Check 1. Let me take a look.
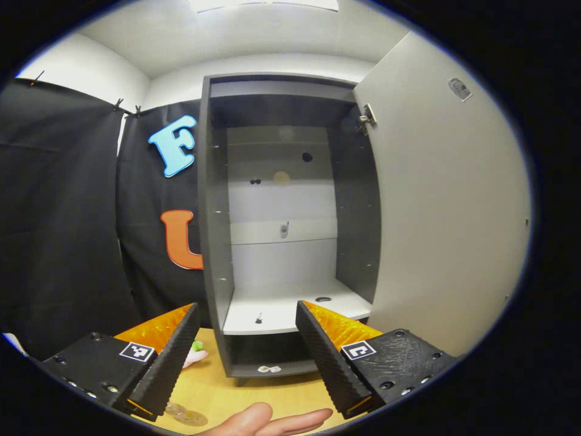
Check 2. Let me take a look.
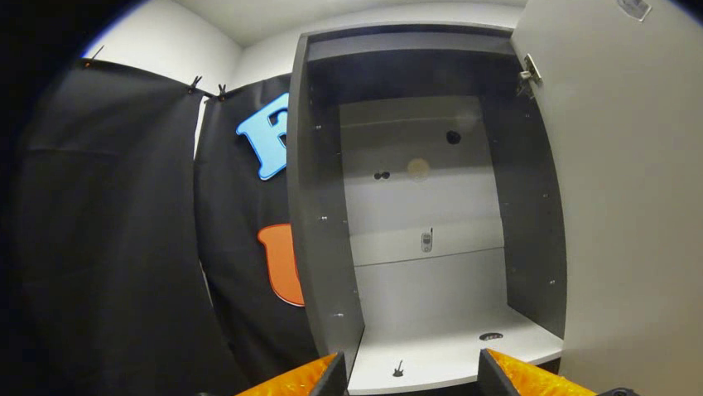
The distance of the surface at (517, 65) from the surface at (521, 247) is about 38.3 cm.
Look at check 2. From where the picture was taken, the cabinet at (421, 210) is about 54.8 cm away.
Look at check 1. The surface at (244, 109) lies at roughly 39.5 cm from the camera.
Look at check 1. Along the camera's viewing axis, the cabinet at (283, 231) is 58.9 cm out.
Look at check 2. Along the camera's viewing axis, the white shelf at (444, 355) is 31.6 cm out.
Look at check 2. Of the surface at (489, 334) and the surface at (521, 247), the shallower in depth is the surface at (489, 334).
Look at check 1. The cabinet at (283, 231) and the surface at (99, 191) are 84.8 cm apart.
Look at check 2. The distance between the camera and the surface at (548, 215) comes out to 30.6 cm.
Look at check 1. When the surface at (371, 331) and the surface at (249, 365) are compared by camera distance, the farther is the surface at (249, 365).
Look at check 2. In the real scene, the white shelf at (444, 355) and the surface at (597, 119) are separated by 42.9 cm, point to point.
